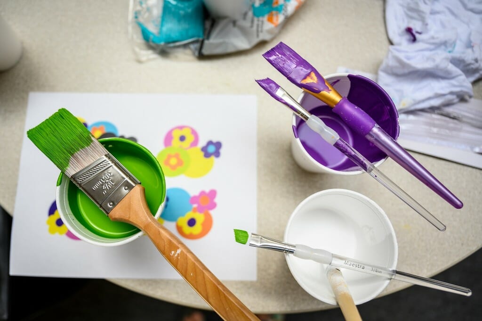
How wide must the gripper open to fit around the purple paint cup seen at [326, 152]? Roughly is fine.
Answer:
0.09 metres
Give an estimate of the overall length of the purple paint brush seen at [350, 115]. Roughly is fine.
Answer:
0.20 metres
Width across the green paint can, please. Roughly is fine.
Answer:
0.09 metres
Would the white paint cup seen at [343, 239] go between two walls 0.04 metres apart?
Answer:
No
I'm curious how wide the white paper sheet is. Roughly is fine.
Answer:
0.24 metres
